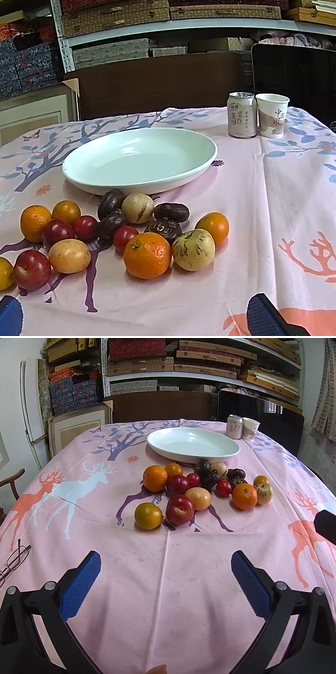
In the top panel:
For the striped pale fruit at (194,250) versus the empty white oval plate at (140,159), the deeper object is the empty white oval plate.
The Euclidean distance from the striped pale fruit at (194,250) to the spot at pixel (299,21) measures 135cm.
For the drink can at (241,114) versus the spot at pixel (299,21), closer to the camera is the drink can at (241,114).
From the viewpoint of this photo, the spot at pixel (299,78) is 114cm away.
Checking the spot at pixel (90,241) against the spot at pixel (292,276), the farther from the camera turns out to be the spot at pixel (90,241).
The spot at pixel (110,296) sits 24cm from the camera.
